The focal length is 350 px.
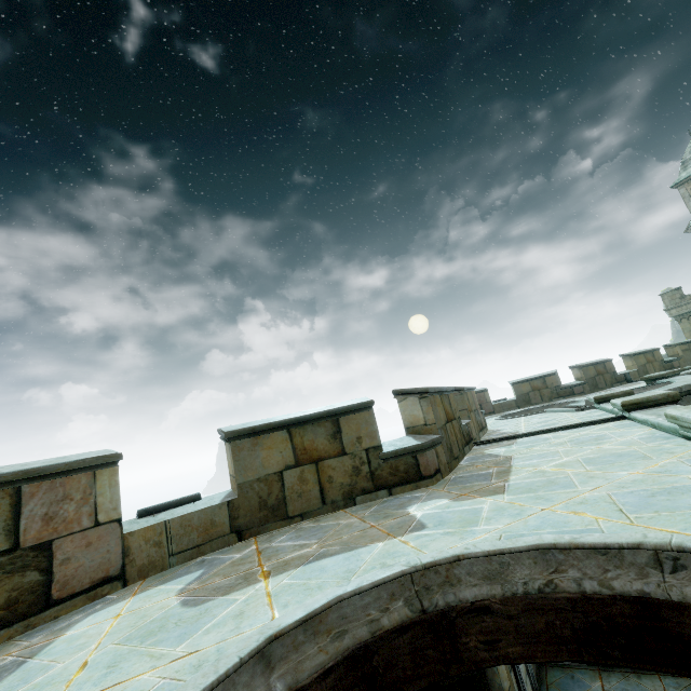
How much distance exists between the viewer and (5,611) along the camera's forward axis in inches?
121

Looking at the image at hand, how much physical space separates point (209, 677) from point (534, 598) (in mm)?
2010

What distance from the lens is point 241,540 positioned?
179 inches

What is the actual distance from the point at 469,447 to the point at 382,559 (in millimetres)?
5460

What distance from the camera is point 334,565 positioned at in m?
3.00

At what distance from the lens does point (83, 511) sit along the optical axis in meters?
3.70

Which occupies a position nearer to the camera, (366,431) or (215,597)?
(215,597)

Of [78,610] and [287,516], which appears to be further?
[287,516]

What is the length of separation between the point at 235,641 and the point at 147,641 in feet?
2.59

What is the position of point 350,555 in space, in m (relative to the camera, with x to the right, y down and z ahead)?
(0.04, 1.91, 3.14)

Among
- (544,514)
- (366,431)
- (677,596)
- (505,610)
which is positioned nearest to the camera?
(677,596)

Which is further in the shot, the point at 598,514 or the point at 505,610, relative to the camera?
the point at 598,514

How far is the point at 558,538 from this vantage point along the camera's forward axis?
93.7 inches

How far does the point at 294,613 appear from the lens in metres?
2.20

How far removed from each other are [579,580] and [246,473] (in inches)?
153

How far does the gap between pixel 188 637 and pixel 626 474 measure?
4217mm

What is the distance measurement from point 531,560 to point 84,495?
14.2 ft

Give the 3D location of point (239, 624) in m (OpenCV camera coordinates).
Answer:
(-0.73, 1.90, 2.36)

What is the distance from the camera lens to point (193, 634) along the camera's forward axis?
237cm

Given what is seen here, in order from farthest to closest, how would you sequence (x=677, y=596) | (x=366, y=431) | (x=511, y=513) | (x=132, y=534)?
(x=366, y=431) → (x=132, y=534) → (x=511, y=513) → (x=677, y=596)

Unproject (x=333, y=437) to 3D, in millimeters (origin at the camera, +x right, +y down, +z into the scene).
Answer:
(-188, 1399, 5234)

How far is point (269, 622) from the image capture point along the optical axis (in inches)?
85.3

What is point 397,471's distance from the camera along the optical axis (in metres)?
5.19
